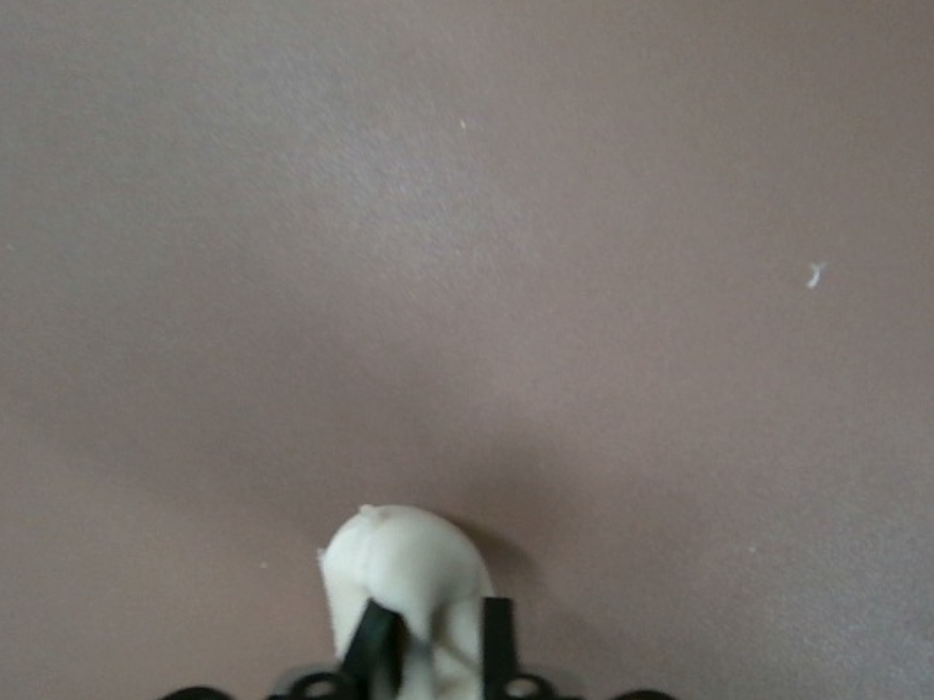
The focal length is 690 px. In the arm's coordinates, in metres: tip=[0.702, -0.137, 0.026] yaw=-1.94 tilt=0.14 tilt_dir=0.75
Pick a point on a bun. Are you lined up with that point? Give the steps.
Bun: at (407, 584)
Where the gripper would land: (436, 664)
Gap right in the picture ≈ -0.004 m
Gap up in the picture ≈ 0.023 m
Picture right, in the arm's axes = (cos(yaw), sin(yaw)) = (cos(-1.94), sin(-1.94)) = (-0.361, -0.933)
Picture up, in the arm's axes = (-sin(yaw), cos(yaw)) = (0.933, -0.361)
Move = gap right * picture right + gap up * picture up = -0.004 * (-0.361, -0.933) + 0.023 * (0.933, -0.361) = (0.023, -0.005) m
New position = tip + move = (0.702, -0.137) + (0.023, -0.005) = (0.725, -0.142) m
Distance to move = sqrt(0.023^2 + (-0.005)^2) = 0.024 m
Lined up (within 0.02 m)? 0.024 >= 0.02, so no
